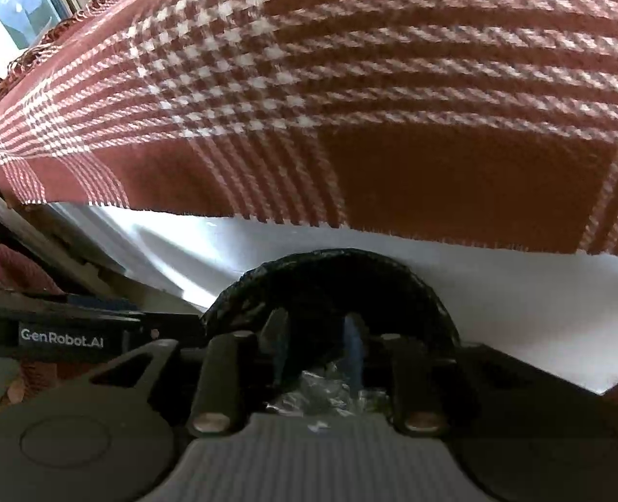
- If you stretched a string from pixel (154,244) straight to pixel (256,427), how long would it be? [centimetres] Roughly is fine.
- 60 cm
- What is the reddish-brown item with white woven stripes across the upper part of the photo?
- A checked woven cloth
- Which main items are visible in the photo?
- Striped cloth, black bag-like container, clear crinkled plastic, black gripper
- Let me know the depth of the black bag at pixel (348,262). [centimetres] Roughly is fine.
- 33 cm
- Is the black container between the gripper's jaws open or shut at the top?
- The black container is open at the top.
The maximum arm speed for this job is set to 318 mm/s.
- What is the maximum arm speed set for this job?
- 318 mm/s
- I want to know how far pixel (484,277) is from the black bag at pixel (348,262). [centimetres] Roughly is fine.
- 13 cm
